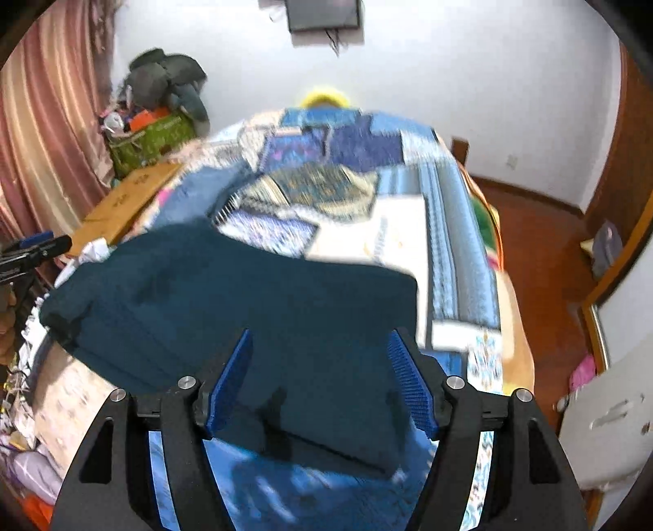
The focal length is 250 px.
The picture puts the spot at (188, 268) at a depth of 22 cm.
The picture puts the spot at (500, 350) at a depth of 18 cm.
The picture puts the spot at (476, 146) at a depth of 109 cm.
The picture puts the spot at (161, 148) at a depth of 98 cm.
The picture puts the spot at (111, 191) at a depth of 65 cm.
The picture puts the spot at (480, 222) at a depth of 31 cm.
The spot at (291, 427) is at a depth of 13 cm.
